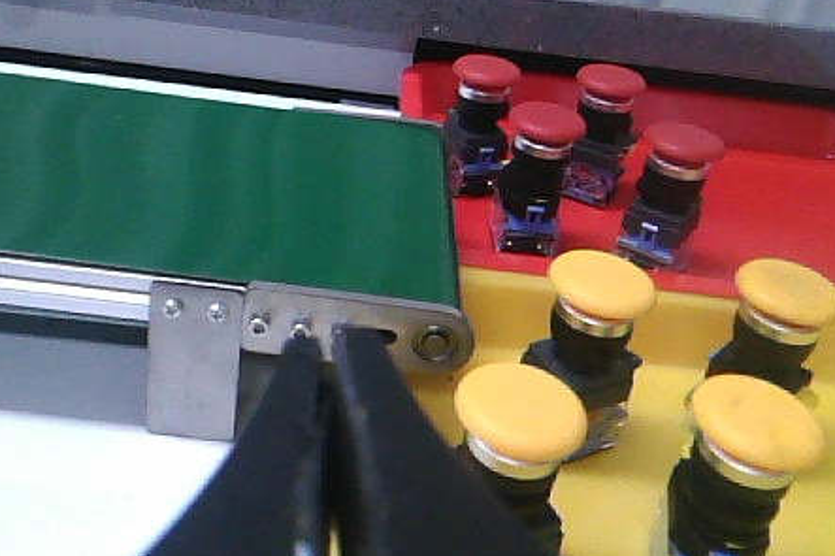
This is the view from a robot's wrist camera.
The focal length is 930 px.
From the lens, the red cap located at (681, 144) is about 44.4 cm away.
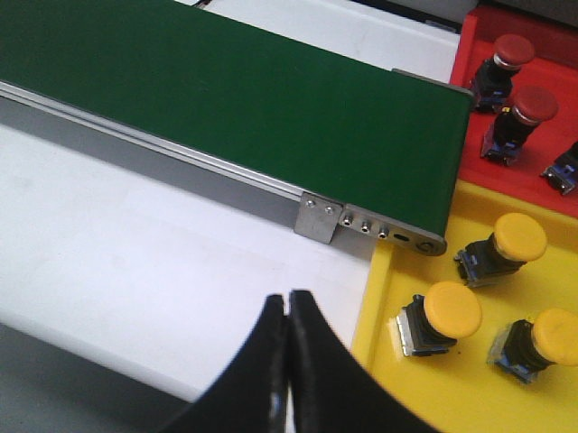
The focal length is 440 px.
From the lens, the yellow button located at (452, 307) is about 29.4 cm away.
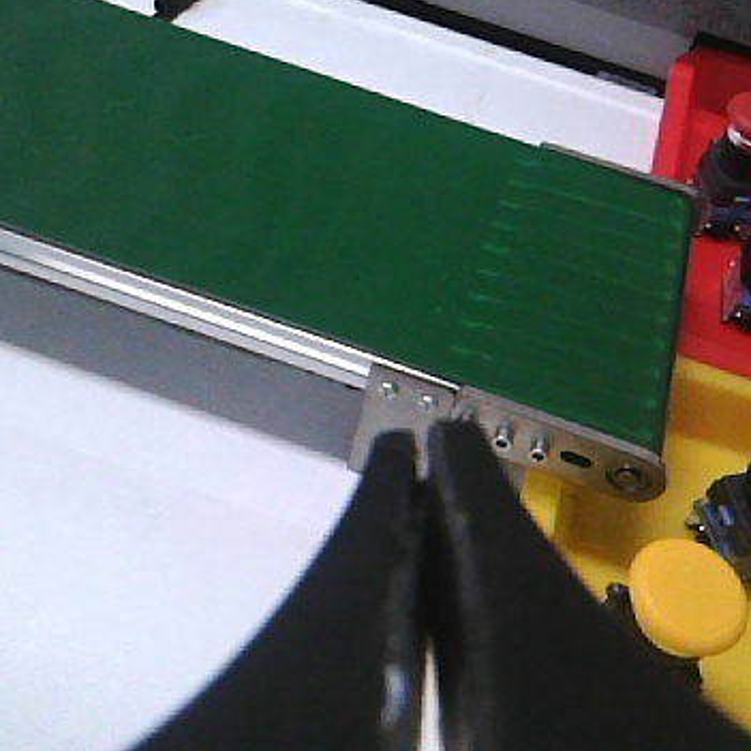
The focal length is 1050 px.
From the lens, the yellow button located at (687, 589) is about 33.4 cm away.
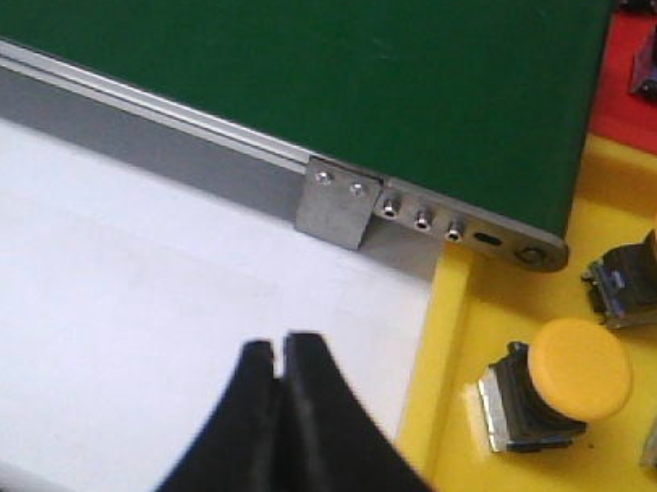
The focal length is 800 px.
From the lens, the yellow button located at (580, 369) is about 29.3 cm away.
